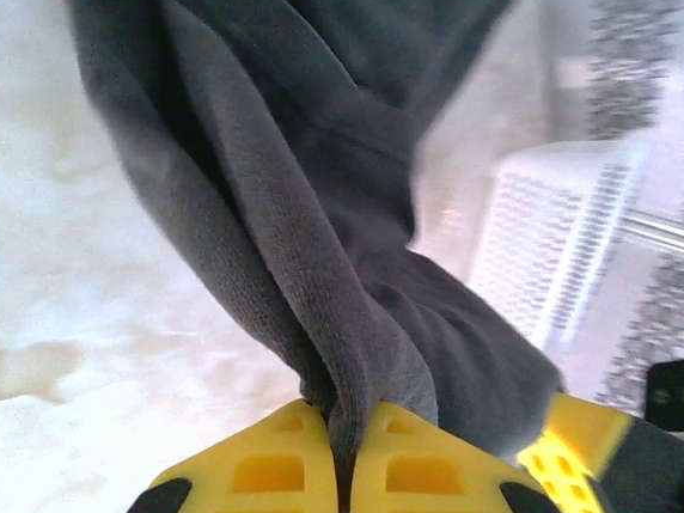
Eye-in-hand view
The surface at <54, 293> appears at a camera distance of 0.174 metres.
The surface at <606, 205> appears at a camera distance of 0.591 metres.
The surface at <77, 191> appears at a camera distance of 0.168 metres.
